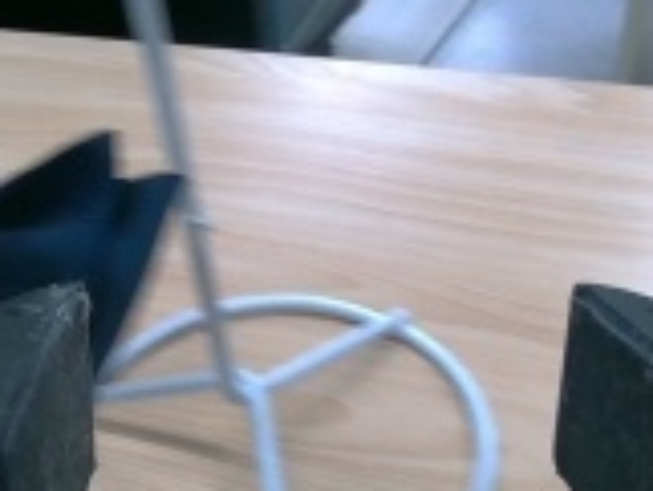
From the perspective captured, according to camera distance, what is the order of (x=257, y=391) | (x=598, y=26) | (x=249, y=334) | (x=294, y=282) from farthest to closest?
(x=598, y=26) > (x=294, y=282) > (x=249, y=334) > (x=257, y=391)

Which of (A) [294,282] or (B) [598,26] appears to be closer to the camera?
(A) [294,282]

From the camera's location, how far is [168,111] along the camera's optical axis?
0.20 metres

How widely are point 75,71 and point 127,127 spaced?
0.293 ft

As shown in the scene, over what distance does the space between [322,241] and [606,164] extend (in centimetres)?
12.9

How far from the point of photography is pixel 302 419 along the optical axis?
0.28 metres

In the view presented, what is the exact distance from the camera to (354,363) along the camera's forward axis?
0.985 feet

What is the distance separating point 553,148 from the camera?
0.40 meters

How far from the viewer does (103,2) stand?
142.5 cm

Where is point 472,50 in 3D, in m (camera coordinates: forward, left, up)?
(1.996, -0.314, 0.424)

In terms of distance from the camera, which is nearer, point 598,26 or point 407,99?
point 407,99

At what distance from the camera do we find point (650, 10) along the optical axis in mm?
1499

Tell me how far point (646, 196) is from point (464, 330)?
0.363ft

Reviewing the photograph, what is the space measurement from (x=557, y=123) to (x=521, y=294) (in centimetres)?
12.7

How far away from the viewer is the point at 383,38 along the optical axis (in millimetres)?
2076

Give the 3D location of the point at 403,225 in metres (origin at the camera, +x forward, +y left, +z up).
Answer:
(0.364, -0.030, 0.008)

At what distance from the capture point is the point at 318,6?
189.4cm

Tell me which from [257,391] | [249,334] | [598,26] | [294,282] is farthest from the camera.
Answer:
[598,26]

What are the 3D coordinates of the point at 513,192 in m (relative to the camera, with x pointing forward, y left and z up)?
(0.376, -0.077, 0.021)

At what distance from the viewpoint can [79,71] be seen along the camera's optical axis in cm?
51.4

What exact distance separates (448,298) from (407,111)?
0.475 ft

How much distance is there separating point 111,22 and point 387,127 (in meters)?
1.12
